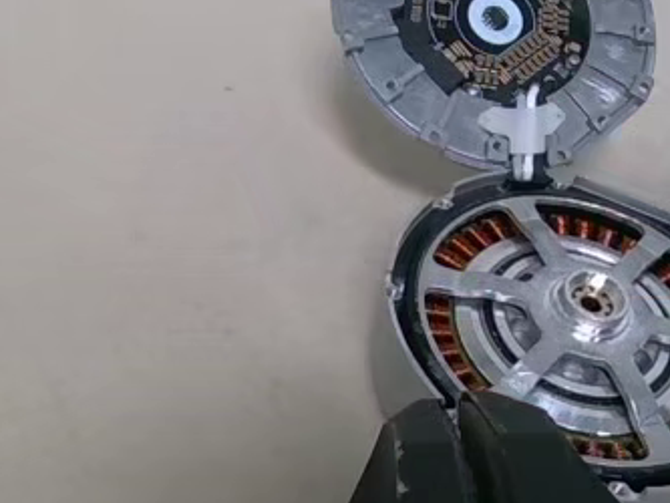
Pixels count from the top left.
### is the spot at pixel (469, 39) closer than 140 millimeters to the camera
1. Yes
2. No
2. No

### Give me the range from the camera to the silver-rimmed motor housing at (415, 278).
1. 164 millimeters
2. 316 millimeters
3. 85 millimeters
1. 164 millimeters

### The spot at pixel (69, 343) — depth?
1. 174 millimeters
2. 359 millimeters
1. 174 millimeters

### Would the spot at pixel (314, 272) be more than 100 millimeters from the camera in this shot?
1. Yes
2. No
1. Yes

### how far is the silver-rimmed motor housing at (415, 278) from the spot at pixel (652, 401) in real life
1. 12 millimeters
2. 25 millimeters
3. 52 millimeters
4. 6 millimeters
3. 52 millimeters

### how far away is the spot at pixel (652, 355) from the camera in this shot
1. 156 millimeters
2. 36 millimeters
3. 75 millimeters
1. 156 millimeters

### whether the spot at pixel (433, 495) is farther from the viewer than the spot at pixel (497, 351)
1. Yes
2. No
2. No

